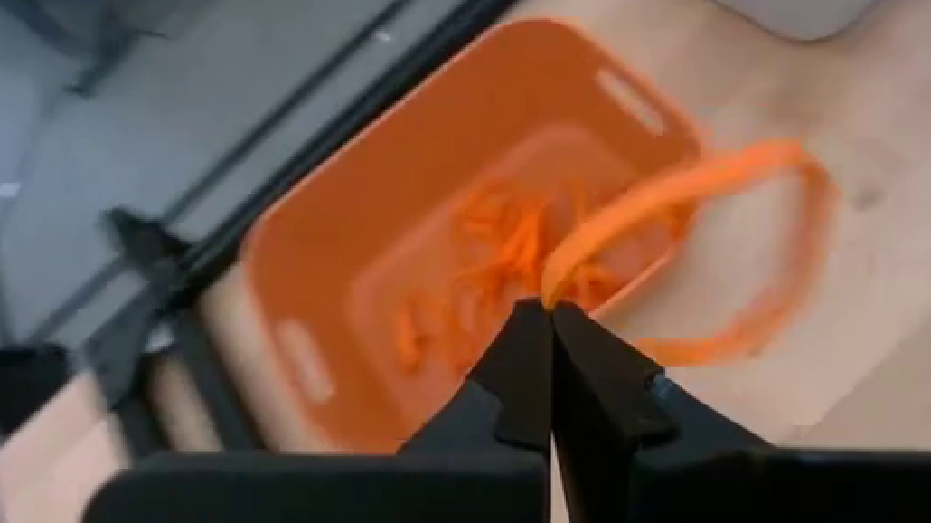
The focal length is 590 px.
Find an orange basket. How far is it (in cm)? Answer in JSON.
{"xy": [322, 268], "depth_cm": 32.9}
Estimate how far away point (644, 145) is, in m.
0.292
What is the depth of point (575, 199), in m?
0.330
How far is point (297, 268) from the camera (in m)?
0.315
